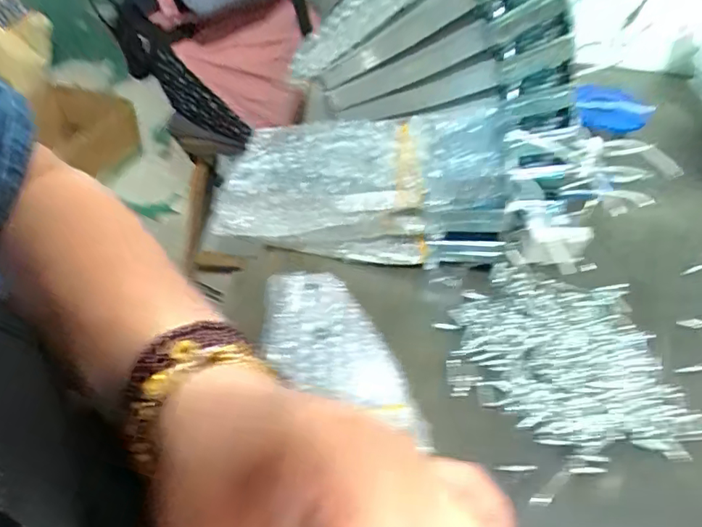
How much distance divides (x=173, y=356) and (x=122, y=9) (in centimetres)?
89.2

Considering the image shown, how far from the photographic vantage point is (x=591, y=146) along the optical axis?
37.3cm

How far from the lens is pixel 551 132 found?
34.6 cm

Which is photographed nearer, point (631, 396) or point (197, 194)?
point (631, 396)

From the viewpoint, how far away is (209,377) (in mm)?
182

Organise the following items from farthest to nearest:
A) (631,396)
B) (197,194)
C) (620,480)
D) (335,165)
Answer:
(197,194) → (335,165) → (631,396) → (620,480)

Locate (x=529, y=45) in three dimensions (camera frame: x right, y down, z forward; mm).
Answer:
(105, -129, 322)

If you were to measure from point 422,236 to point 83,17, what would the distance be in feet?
7.408

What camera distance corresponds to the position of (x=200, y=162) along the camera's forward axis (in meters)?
1.070

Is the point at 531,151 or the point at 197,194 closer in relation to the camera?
the point at 531,151

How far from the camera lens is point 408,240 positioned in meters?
0.328

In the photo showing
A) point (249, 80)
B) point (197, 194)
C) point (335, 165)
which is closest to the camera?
point (335, 165)

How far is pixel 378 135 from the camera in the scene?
33.1 centimetres

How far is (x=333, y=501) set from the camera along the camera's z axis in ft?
0.434

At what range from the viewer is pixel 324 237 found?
33.0cm

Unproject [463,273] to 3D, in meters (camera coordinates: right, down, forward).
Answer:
(0.071, 0.006, 0.345)

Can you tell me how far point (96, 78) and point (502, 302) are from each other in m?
2.113

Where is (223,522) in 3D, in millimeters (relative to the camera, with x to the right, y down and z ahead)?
(-33, 68, 143)

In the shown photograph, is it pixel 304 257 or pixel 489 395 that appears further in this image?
pixel 304 257

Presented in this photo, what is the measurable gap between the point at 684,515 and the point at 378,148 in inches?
9.40

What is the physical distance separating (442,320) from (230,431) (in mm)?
181

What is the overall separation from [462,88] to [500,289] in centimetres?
12.7

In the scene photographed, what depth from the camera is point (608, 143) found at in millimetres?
376
